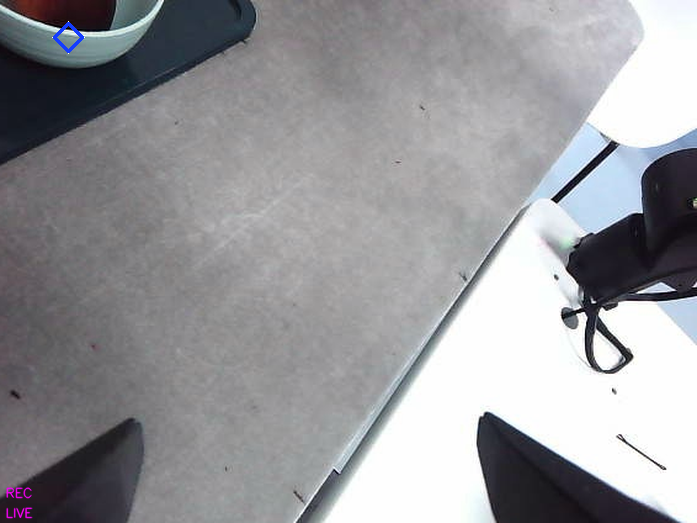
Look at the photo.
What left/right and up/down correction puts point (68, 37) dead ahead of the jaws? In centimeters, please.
12.9 centimetres to the left; 9.5 centimetres up.
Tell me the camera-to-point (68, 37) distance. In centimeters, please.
Approximately 29.6 centimetres.
